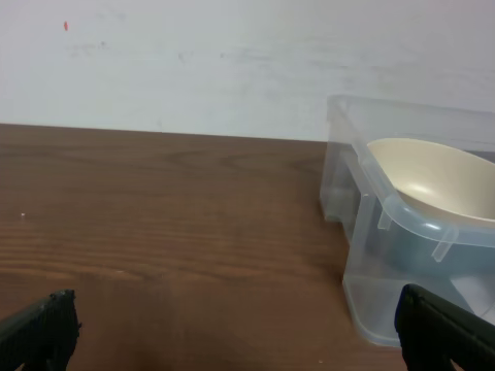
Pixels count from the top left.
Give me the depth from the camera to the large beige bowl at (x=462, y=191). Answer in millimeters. 389 millimetres.
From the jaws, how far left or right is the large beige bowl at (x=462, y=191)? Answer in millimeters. Right by 272 millimetres.
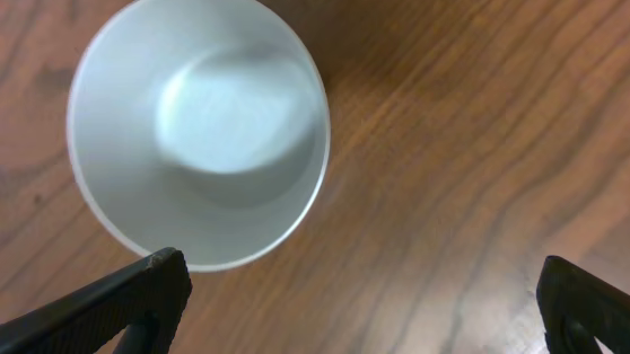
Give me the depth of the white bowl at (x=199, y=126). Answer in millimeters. 200 millimetres.
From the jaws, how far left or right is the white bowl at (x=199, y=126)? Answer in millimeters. Left by 88 millimetres.
